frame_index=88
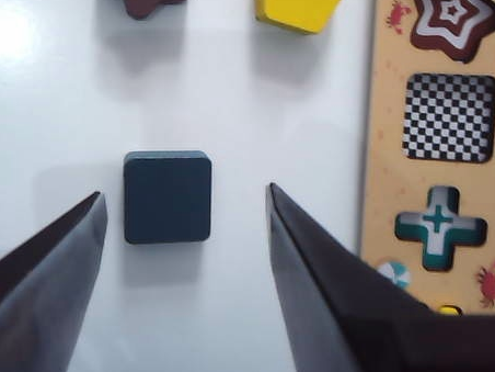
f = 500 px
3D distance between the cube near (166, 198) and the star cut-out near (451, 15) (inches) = 5.4
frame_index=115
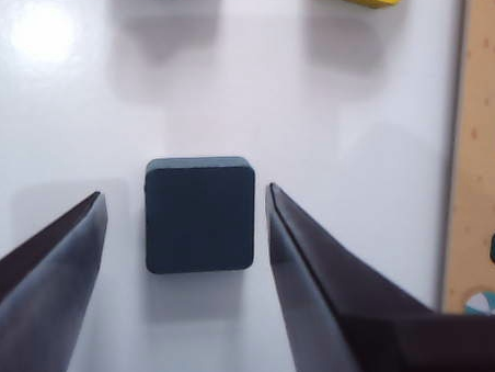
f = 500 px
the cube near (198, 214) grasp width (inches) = 1.3
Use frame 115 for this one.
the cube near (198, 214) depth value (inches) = 6.0
